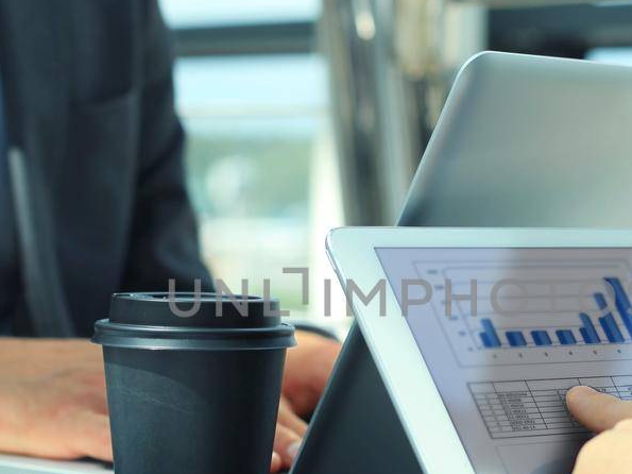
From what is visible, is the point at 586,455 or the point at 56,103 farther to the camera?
the point at 56,103

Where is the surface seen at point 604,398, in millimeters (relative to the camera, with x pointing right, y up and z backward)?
(134, -74, -670)

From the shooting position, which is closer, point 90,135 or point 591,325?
point 591,325

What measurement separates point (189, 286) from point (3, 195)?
0.20 m

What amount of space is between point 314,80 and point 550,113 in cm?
216

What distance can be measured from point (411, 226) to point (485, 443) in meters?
0.13

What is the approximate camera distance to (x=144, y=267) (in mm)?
1611

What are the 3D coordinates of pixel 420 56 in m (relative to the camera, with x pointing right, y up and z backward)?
(0.13, 0.22, -1.82)

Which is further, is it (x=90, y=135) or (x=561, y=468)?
(x=90, y=135)

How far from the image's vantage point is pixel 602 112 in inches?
30.3

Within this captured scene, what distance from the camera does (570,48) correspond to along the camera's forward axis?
92.5 inches

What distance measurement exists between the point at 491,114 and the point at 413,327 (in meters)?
0.11

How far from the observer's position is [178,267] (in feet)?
5.22

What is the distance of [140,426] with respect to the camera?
0.68 metres

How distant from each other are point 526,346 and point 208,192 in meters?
2.71

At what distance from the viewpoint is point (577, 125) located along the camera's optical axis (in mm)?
760

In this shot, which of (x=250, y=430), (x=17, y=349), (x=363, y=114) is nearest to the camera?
(x=250, y=430)

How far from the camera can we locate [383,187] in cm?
183

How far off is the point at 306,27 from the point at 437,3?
1091mm

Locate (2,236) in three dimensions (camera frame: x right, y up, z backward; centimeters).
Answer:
(-31, 0, -148)

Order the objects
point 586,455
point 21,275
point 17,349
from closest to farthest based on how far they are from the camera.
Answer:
point 586,455, point 17,349, point 21,275

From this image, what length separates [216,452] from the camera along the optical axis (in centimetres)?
67

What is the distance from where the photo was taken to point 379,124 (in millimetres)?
1828
